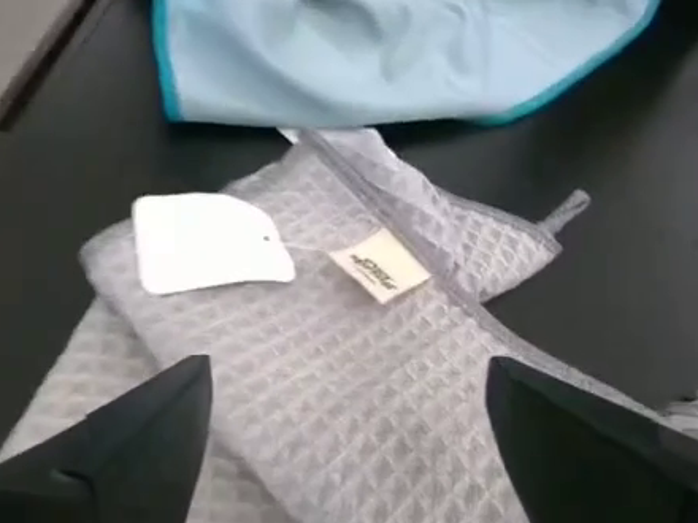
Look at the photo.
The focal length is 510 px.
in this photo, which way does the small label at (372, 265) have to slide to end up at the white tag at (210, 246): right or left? Left
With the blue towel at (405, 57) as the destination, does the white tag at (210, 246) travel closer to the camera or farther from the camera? Farther
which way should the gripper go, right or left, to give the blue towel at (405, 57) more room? Left
